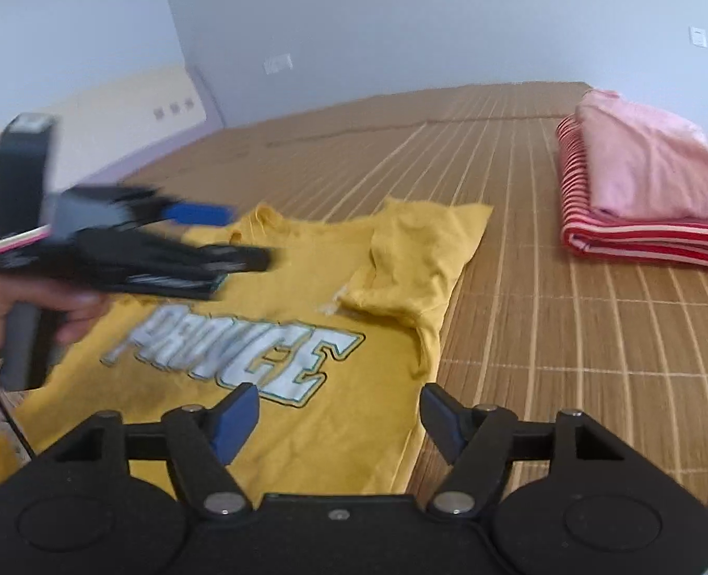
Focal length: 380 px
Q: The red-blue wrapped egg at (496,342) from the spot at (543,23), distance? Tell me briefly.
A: There isn't a red-blue wrapped egg in this view.
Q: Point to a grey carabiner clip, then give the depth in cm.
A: I don't see any grey carabiner clip in this image.
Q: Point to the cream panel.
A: (96,108)
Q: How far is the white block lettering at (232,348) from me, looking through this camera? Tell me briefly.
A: Its depth is about 27 centimeters.
